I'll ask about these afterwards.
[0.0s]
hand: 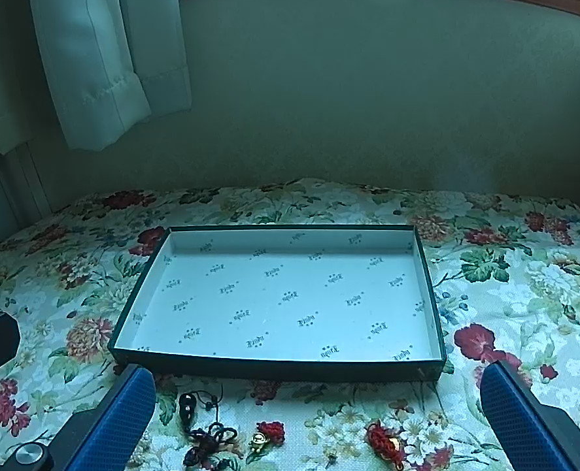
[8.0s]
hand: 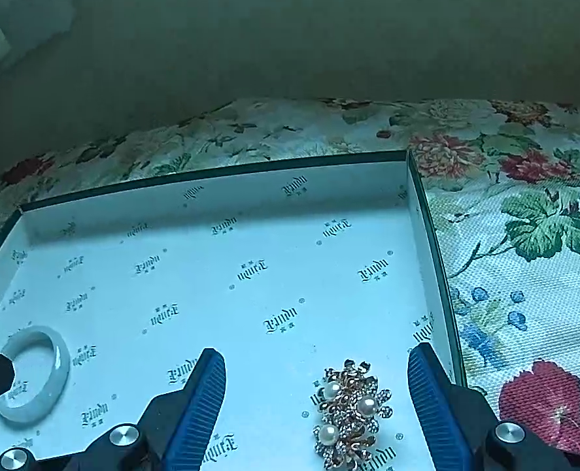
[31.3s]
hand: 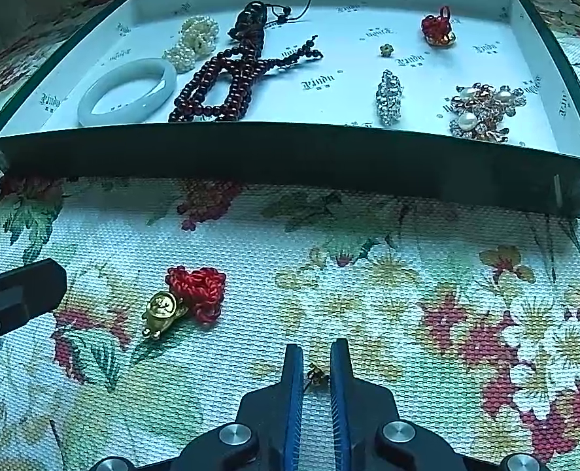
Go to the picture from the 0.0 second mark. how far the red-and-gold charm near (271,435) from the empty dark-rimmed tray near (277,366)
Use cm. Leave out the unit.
6.3

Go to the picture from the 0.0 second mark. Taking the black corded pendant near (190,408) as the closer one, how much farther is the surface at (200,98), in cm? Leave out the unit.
34.5

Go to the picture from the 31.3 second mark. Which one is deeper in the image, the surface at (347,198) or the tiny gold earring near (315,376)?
surface at (347,198)

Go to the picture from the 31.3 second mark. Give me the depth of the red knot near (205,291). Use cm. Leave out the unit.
13.9

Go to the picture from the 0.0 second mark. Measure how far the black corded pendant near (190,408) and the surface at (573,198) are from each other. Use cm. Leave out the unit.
81.8

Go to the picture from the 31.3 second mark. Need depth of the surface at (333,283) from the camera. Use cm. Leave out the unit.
14.3

